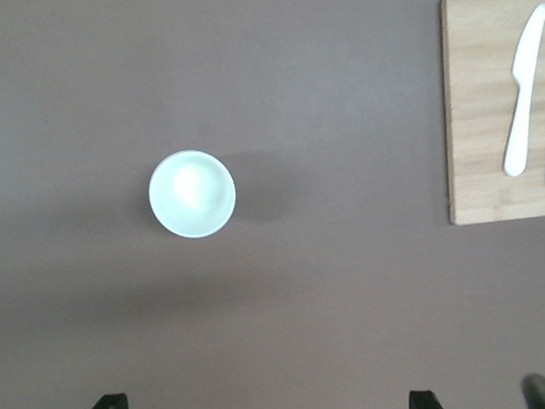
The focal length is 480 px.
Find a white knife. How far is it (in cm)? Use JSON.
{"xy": [524, 66], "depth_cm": 49.1}
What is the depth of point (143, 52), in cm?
47.3
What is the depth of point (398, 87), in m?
0.500
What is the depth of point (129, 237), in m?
0.506
